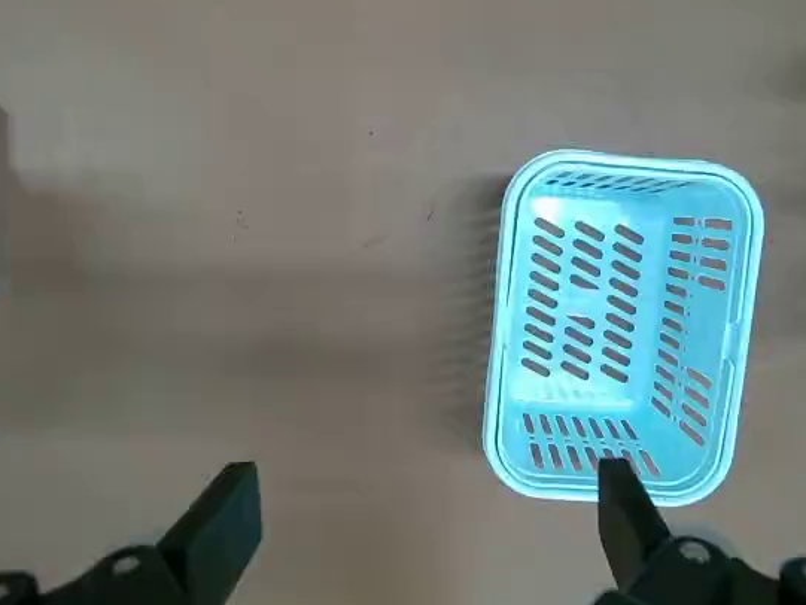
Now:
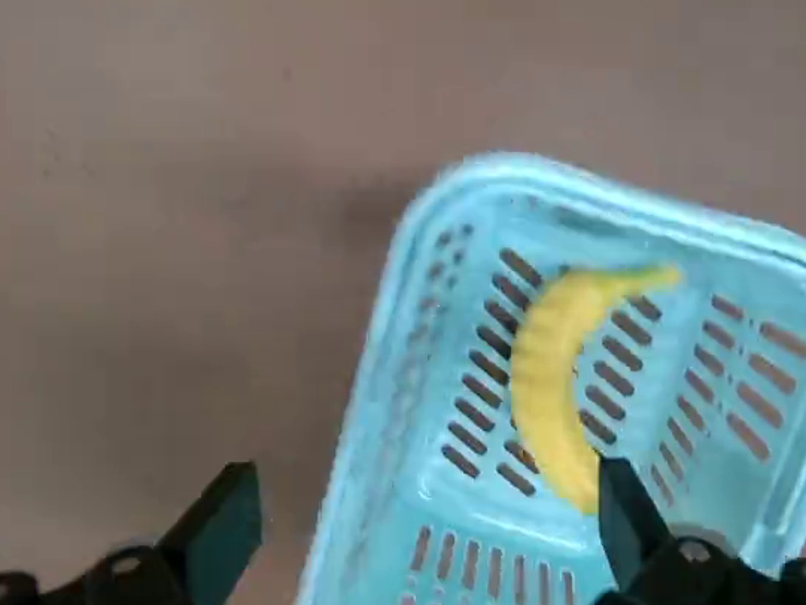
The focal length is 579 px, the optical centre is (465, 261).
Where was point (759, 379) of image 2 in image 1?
[710, 250]
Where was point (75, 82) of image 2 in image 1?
[224, 167]
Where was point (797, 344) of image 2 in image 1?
[725, 223]
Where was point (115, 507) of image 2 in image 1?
[297, 463]
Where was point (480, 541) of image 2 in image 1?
[562, 414]
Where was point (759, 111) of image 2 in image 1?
[674, 103]
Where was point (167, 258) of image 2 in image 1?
[308, 275]
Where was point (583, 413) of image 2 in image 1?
[609, 315]
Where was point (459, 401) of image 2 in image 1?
[528, 327]
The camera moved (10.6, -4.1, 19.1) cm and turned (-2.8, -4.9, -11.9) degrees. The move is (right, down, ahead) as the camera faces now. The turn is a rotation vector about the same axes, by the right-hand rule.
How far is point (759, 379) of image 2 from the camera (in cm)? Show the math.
Match in image 1: (710, 250)
Lens distortion: small
Without the rotation = (710, 250) rotated by (2.8, 4.9, 11.9) degrees = (770, 279)
Disparity in y = 279 - 379 = -100 px
Pixels from centre = 279 - 261 = 18 px
Depth = (focal length * move down - pixels from centre * move ahead) / disparity = (579 * (-4.1) - 18 * 19.1) / (-100) = (-2373.9 - 343.8) / (-100) = -2717.7 / (-100) = 27.2 cm
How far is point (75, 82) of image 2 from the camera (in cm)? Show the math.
Match in image 1: (224, 167)
Lens distortion: small
Without the rotation = (224, 167) rotated by (2.8, 4.9, 11.9) degrees = (304, 99)
Disparity in x = 304 - 75 = 229 px
Pixels from centre = 304 - 465 = -161 px
Depth = (focal length * move right - pixels from centre * move ahead) / disparity = (579 * 10.6 - (-161) * 19.1) / 229 = (6137.4 - (-3075.1)) / 229 = 9212.5 / 229 = 40.2 cm
